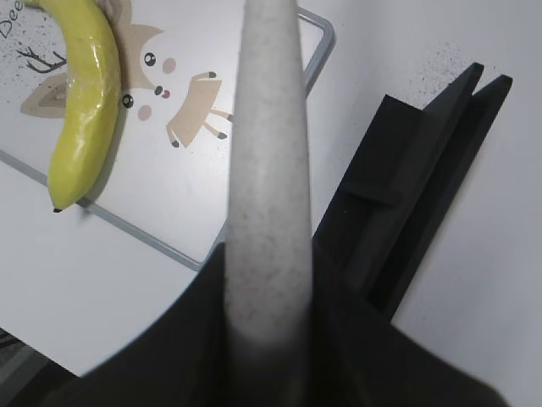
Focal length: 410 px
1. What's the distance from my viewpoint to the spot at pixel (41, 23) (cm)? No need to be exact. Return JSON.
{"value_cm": 35}
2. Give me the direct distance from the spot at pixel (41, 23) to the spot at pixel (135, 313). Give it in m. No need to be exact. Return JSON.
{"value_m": 0.25}
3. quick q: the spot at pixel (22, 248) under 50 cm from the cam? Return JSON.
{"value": true}
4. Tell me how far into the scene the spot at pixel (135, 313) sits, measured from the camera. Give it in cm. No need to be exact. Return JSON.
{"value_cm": 34}
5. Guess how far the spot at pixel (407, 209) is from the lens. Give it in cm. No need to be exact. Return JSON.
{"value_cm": 20}
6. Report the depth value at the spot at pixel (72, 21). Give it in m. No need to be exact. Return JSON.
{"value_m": 0.31}
